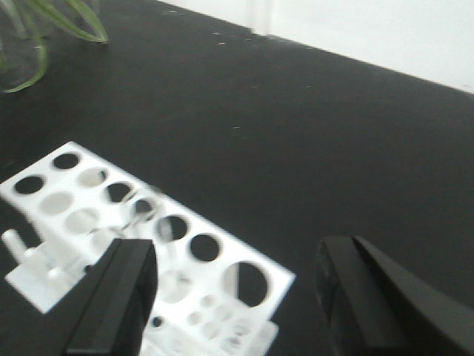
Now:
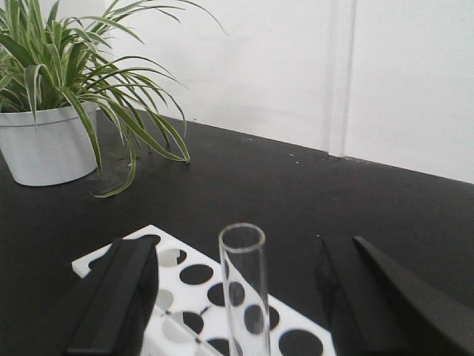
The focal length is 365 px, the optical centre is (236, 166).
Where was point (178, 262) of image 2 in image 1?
[101, 181]
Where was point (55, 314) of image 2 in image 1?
on the gripper
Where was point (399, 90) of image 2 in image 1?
out of view
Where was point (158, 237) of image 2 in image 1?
[81, 155]
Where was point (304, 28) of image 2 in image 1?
out of view
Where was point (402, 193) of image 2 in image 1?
[316, 78]
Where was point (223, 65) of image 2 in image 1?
out of view
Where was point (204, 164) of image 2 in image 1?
[123, 45]
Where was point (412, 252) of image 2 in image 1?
[314, 139]
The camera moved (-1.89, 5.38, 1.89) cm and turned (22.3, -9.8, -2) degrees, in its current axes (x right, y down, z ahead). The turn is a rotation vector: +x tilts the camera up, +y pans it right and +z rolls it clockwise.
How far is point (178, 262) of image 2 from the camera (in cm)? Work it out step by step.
In image 1: (101, 181)
Lens distortion: small
Without the rotation = (101, 181) rotated by (-22.3, 9.8, 2) degrees = (157, 325)
Disparity in y = 325 - 262 = 63 px
Pixels from centre = 325 - 166 = 159 px
Depth = (focal length * move down - pixels from centre * move ahead) / disparity = (365 * 5.38 - 159 * 1.89) / 63 = (1963.7 - 300.51) / 63 = 1663.19 / 63 = 26.4 cm
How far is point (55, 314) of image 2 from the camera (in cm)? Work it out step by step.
In image 1: it moves with the camera, so can't triangulate
Depth ≈ 7.9 cm
